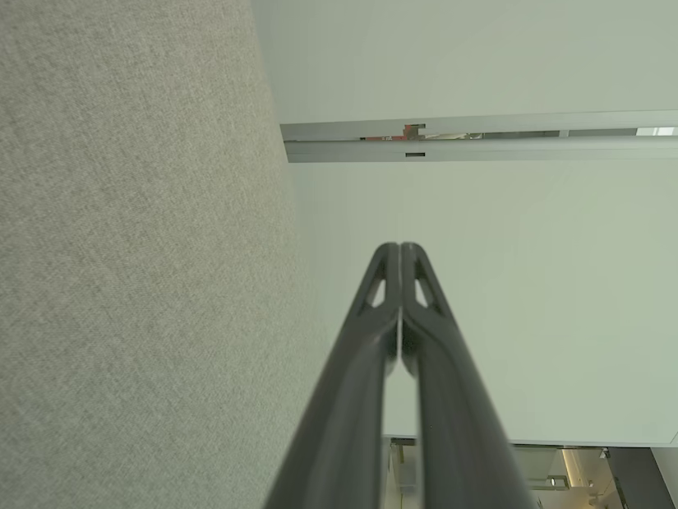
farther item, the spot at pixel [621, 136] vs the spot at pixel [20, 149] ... The spot at pixel [621, 136].
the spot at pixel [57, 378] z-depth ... 6.6 inches.
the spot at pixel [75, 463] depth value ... 6.9 inches.
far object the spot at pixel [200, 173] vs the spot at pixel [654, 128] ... The spot at pixel [654, 128].
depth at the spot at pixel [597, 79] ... 21.6 inches.
